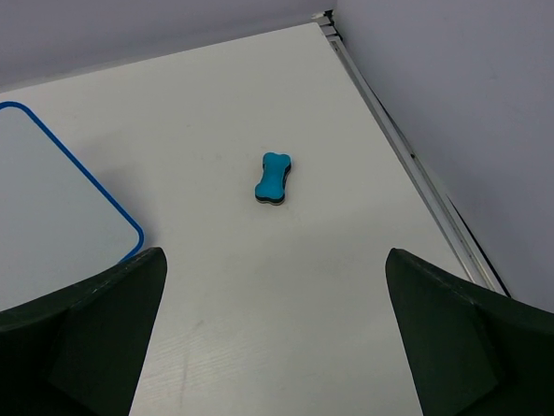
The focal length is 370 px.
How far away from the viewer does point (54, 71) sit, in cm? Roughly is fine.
62 cm.
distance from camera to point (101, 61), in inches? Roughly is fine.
The camera is 25 in from point (101, 61).
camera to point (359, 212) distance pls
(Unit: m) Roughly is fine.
I'd say 0.49 m.
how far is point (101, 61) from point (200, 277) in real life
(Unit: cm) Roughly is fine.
Somewhere around 44 cm.
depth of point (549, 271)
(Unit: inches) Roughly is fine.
I'd estimate 16 in.
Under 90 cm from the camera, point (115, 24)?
yes
